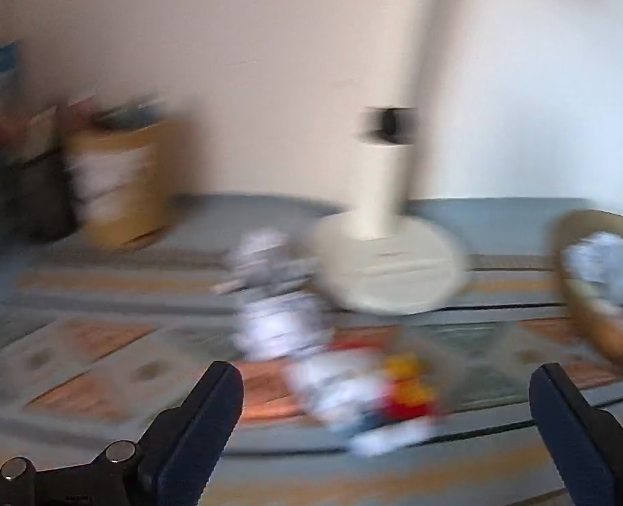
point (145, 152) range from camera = 34.5 centimeters
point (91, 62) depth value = 35.7 centimeters
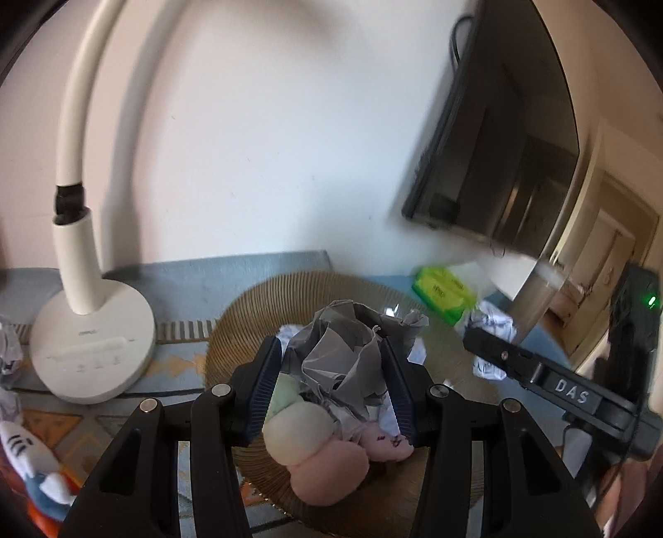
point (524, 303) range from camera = 35.4 centimeters
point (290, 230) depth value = 33.6 centimeters
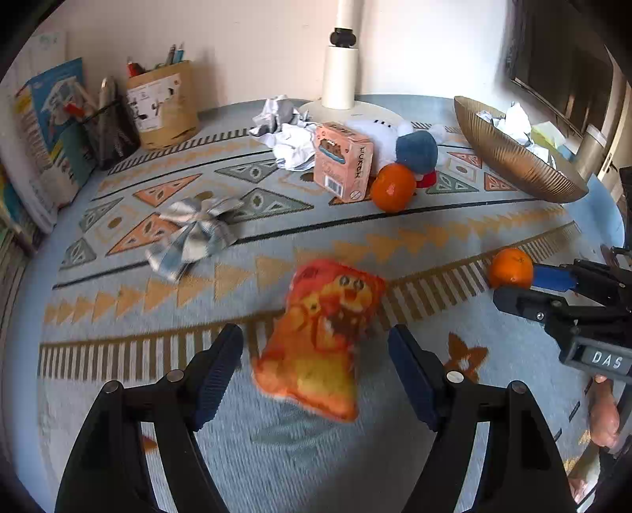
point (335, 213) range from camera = 18.0 centimeters
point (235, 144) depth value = 25.1 centimeters
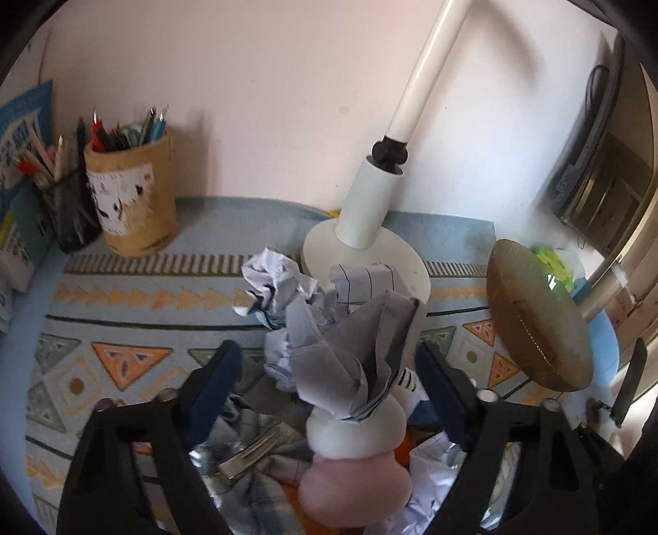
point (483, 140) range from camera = 28.4 centimeters
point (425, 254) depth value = 34.6 centimeters
